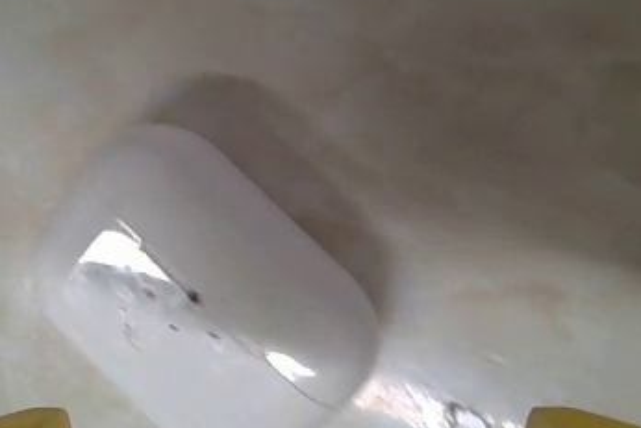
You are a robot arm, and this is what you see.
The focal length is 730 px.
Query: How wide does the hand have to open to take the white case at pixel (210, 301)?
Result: 5.7 cm
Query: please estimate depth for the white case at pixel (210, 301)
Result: 11.5 cm
